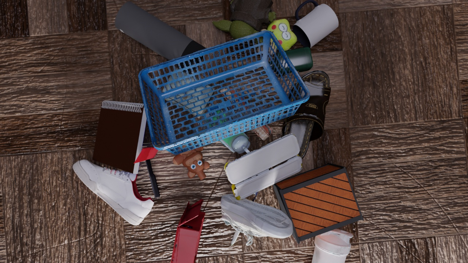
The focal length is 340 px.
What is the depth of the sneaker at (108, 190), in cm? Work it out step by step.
Opposite edges: (77, 161), (144, 218)
Real span across the line of sight ≈ 24.1 cm
Span in the image = √((144 − 77)² + (218 − 161)²) = 88 px
Distance from the camera = focal length × real span / span in the image = 340 × 24.1 / 88 = 93.1 cm
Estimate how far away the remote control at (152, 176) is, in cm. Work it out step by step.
Opposite edges: (148, 159), (157, 197)
Real span across the line of sight ≈ 11.1 cm
Span in the image = √((157 − 148)² + (197 − 159)²) = 39 px
Distance from the camera = focal length × real span / span in the image = 340 × 11.1 / 39 = 96.8 cm
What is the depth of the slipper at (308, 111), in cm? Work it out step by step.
Opposite edges: (329, 78), (298, 154)
Real span across the line of sight ≈ 22.7 cm
Span in the image = √((329 − 298)² + (154 − 78)²) = 82 px
Distance from the camera = focal length × real span / span in the image = 340 × 22.7 / 82 = 94.1 cm
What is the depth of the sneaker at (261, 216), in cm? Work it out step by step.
Opposite edges: (222, 219), (290, 219)
Real span across the line of sight ≈ 17.5 cm
Span in the image = 290 − 222 = 68 px
Distance from the camera = focal length × real span / span in the image = 340 × 17.5 / 68 = 87.5 cm
